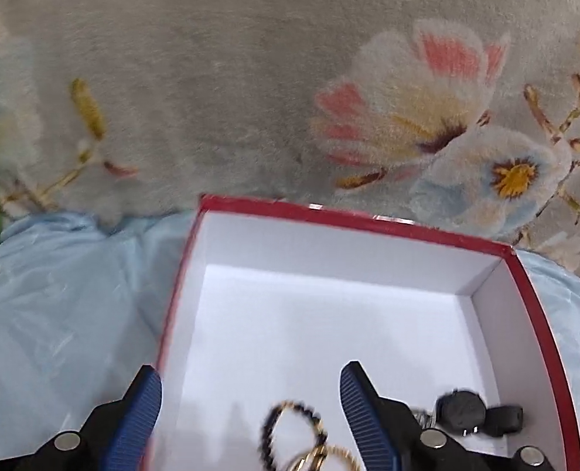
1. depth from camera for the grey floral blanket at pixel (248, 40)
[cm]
I'd say 27.0 cm.
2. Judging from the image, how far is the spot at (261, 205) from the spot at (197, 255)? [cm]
Somewhere around 6.9 cm.
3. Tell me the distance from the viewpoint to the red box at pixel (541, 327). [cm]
It's about 27.6 cm away.
